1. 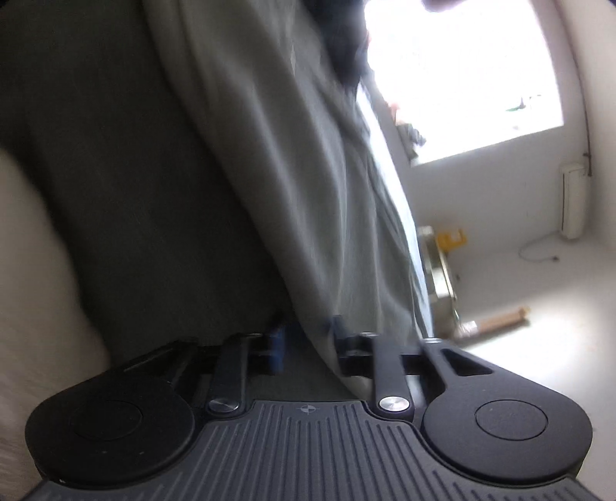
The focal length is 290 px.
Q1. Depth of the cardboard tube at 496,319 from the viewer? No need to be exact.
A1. 6 feet

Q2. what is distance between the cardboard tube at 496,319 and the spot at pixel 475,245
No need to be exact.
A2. 3 feet

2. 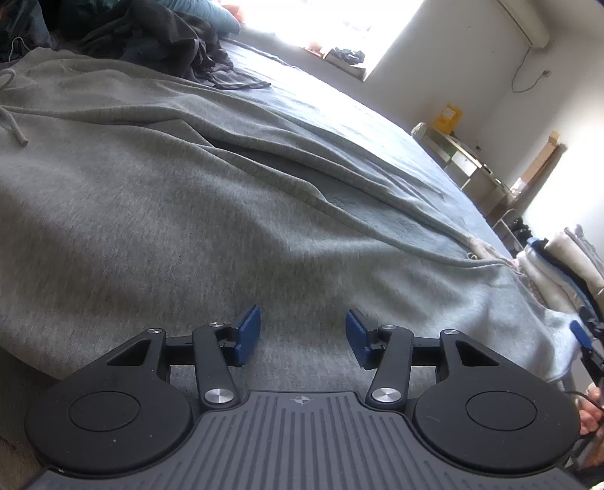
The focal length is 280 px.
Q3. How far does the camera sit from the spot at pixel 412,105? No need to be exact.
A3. 7 feet

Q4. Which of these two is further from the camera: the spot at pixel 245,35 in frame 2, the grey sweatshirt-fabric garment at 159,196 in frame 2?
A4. the spot at pixel 245,35 in frame 2

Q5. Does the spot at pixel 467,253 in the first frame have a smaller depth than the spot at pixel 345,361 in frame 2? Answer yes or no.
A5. no

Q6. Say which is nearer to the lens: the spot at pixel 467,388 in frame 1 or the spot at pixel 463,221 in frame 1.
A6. the spot at pixel 467,388 in frame 1

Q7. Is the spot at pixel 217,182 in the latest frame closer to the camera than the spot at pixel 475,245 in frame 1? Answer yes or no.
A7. yes

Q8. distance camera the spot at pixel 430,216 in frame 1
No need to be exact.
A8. 8 feet

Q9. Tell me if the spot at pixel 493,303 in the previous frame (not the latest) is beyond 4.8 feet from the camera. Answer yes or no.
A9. yes

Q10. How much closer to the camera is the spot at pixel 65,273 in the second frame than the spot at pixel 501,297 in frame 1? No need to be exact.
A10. 7 feet

